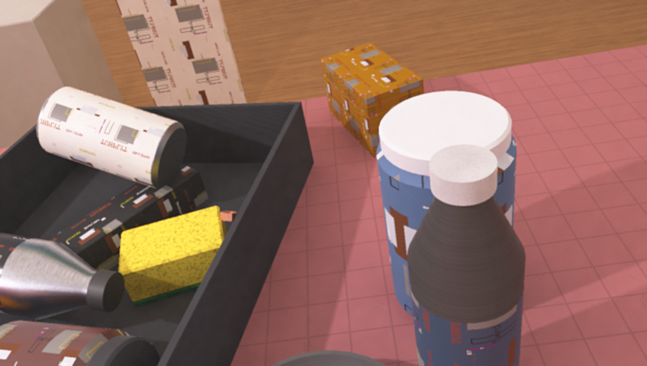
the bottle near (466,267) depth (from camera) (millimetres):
266
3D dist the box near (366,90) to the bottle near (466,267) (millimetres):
339
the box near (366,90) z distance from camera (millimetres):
577
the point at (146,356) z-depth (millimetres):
373
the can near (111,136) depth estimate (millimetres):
513
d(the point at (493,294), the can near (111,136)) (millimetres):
375
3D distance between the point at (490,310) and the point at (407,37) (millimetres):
2211
